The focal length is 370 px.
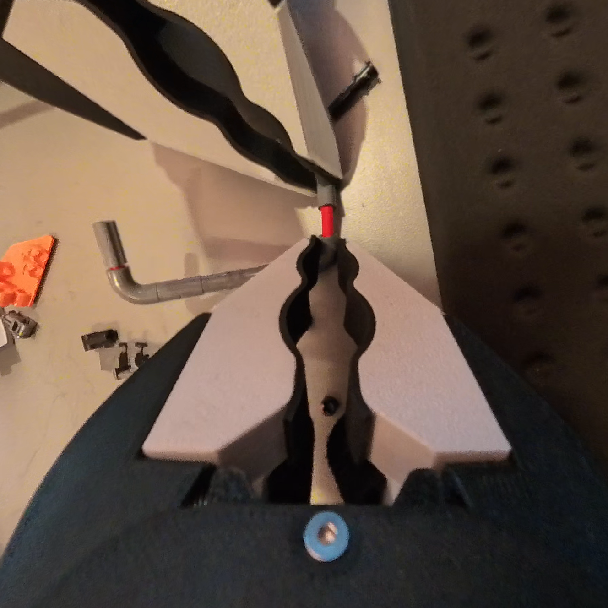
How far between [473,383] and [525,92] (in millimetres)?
100

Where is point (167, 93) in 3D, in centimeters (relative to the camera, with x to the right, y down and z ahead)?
(-4.1, -6.4, 11.0)

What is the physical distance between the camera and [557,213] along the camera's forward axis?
111 mm

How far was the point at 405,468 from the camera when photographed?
0.223 ft

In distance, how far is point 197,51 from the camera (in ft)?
0.441

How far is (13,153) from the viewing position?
0.648 ft

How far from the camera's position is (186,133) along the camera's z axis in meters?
0.120

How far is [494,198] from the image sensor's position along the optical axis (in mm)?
117

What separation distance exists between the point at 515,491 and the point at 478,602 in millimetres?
19

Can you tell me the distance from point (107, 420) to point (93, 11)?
0.099 metres

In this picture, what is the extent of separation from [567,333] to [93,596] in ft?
0.431

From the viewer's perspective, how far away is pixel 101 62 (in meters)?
0.103

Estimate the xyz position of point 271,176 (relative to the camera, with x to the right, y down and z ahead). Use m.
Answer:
(-0.011, -0.047, 0.133)

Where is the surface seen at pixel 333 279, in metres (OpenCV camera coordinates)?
(0.013, -0.012, 0.156)

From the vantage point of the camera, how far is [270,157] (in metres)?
0.130

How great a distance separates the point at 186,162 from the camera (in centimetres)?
17.0
